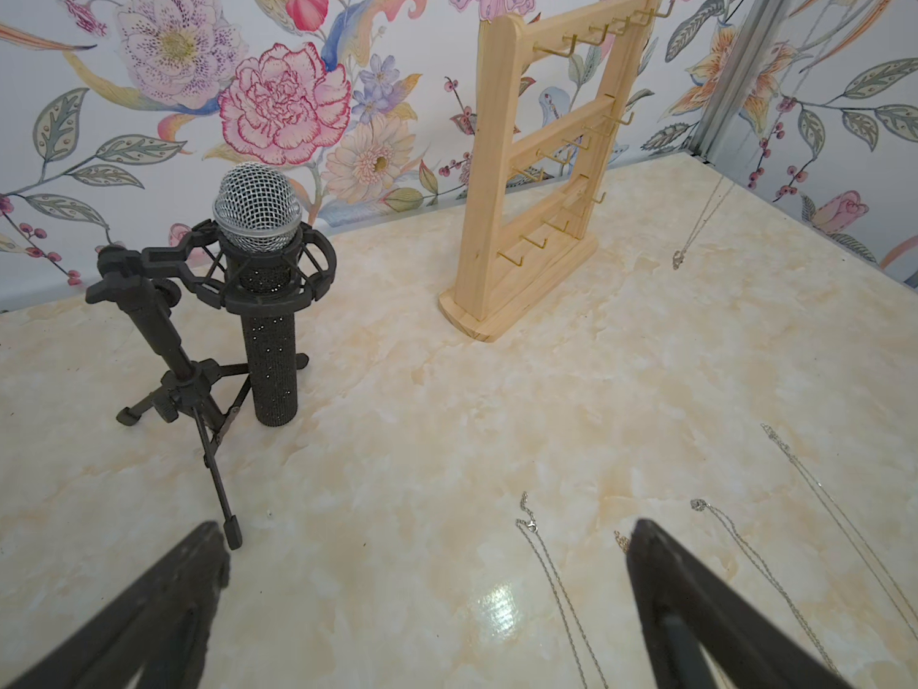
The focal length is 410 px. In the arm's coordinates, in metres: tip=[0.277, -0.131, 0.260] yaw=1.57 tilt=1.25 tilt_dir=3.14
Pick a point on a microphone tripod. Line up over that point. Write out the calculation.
Microphone tripod: pixel (138, 286)
Going straight down, the gripper lands at: (423, 680)
Gap right in the picture ≈ -0.172 m
Gap up in the picture ≈ 0.151 m
Picture right, in the arm's axes = (cos(yaw), sin(yaw)) = (cos(1.57), sin(1.57)) = (0.001, 1.000)
Picture up, in the arm's axes = (-sin(yaw), cos(yaw)) = (-1.000, 0.001)
Move = gap right * picture right + gap up * picture up = -0.172 * (0.001, 1.000) + 0.151 * (-1.000, 0.001) = (-0.151, -0.172) m
Goal = tip + move = (0.277, -0.131) + (-0.151, -0.172) = (0.126, -0.303) m
Length of the move = sqrt((-0.151)^2 + (-0.172)^2) = 0.229 m
Lined up to begin with (within 0.02 m)? 0.229 >= 0.02, so no
